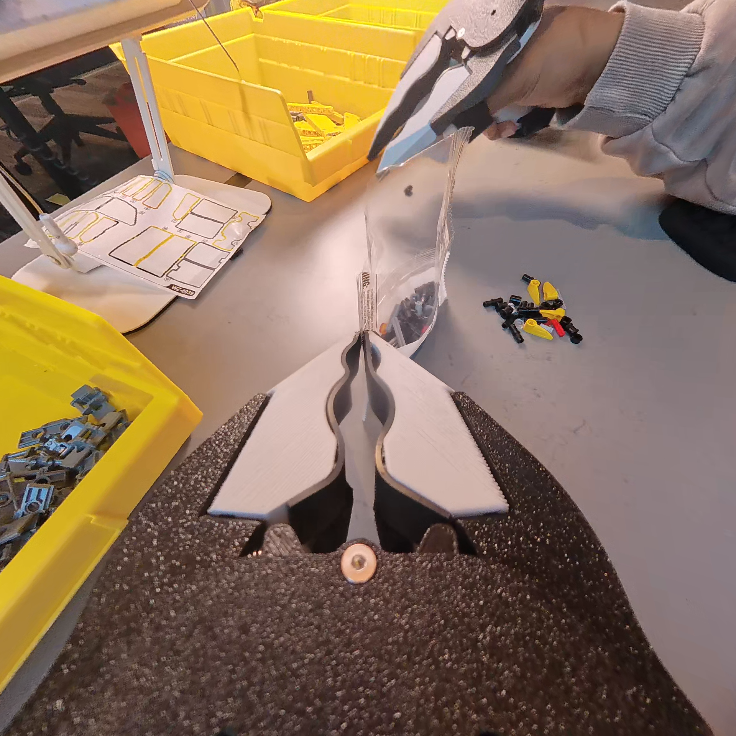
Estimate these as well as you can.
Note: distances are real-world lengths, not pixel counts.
dist point x=69, y=130 to point x=452, y=419 ... 2.79 metres
point x=69, y=130 depth value ... 1.77 metres
Distance (point x=14, y=651, point x=363, y=719) ... 0.18 metres
viewer distance to point x=452, y=419 ... 0.09 metres
depth of point x=14, y=651 ... 0.12 metres
